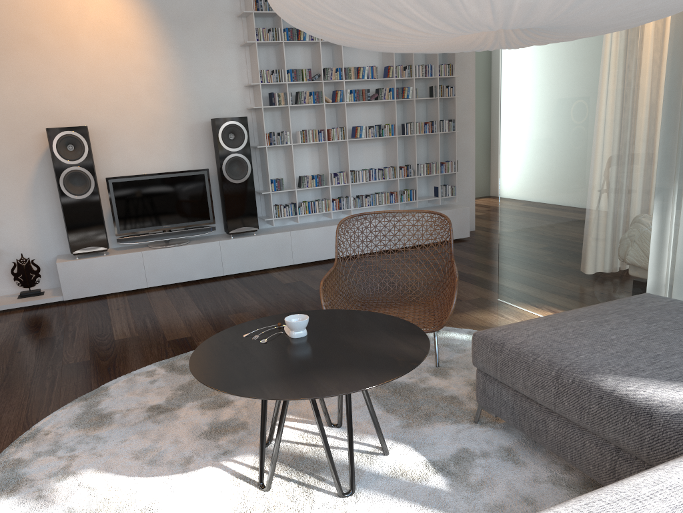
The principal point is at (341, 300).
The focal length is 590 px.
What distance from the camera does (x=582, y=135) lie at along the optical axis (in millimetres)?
3120

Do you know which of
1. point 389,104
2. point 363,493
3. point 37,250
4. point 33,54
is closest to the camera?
point 363,493

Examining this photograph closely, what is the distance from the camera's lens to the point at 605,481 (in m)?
1.80

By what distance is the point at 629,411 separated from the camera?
168 cm

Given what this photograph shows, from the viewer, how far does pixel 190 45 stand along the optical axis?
4922 mm

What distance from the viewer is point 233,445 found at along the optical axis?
2377 mm

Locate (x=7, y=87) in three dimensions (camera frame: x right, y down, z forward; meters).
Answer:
(-2.54, -1.62, 4.48)

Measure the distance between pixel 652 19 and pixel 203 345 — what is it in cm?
181

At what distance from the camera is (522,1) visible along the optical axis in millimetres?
1420

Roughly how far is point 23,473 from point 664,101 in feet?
10.3

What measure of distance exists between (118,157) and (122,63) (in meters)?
0.74

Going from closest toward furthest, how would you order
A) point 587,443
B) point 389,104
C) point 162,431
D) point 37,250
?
point 587,443
point 162,431
point 37,250
point 389,104

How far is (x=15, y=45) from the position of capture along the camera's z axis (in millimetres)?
4439

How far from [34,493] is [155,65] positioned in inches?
150

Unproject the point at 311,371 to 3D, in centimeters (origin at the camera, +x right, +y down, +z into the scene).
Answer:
(-10, 23, 188)

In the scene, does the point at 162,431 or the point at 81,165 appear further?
the point at 81,165

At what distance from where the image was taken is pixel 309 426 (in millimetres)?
2486

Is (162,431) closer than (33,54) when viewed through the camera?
Yes

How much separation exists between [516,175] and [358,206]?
2198 mm

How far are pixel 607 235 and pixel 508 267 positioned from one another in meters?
0.86

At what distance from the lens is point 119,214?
4834 mm

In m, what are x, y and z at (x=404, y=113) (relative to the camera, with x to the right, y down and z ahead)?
(0.62, -1.84, 5.81)

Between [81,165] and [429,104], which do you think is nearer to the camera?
[81,165]
